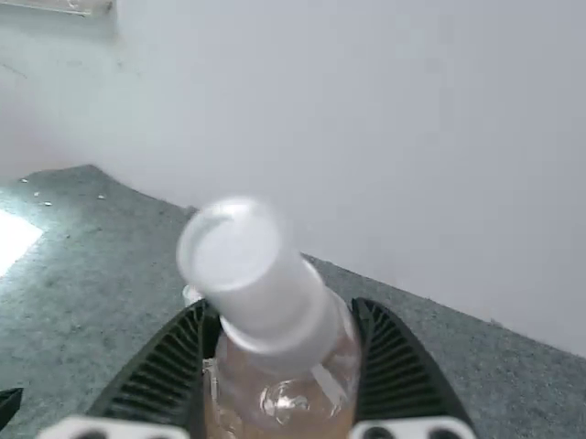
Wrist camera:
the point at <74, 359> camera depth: 34.6 cm
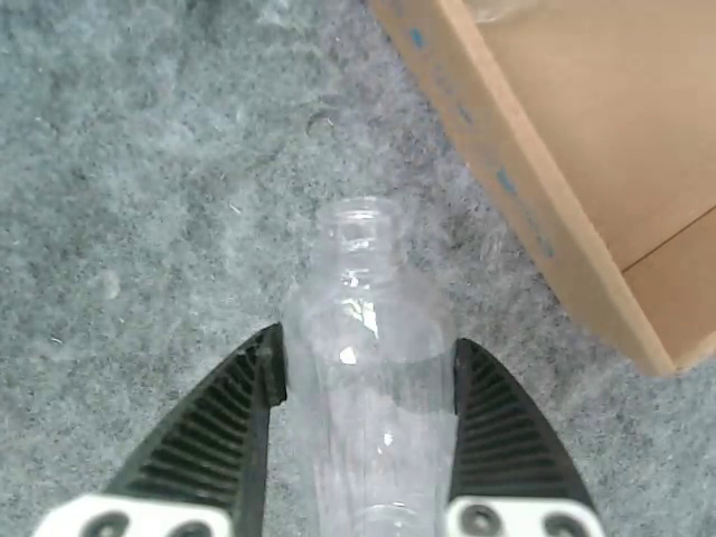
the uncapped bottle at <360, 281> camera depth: 14.8 cm
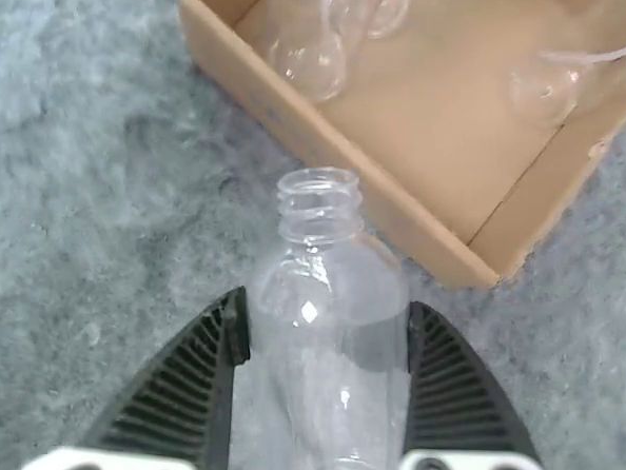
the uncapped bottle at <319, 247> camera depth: 13.4 cm
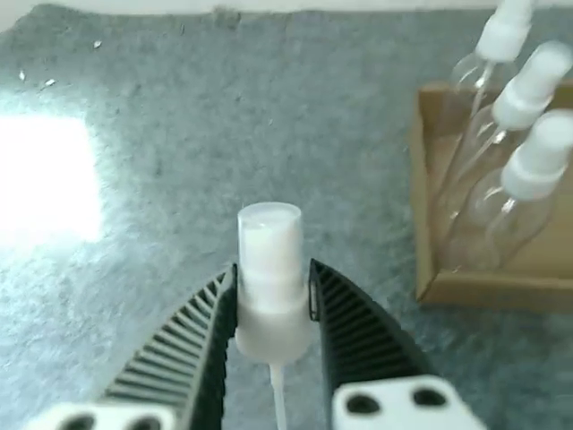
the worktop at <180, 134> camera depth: 33.1 cm
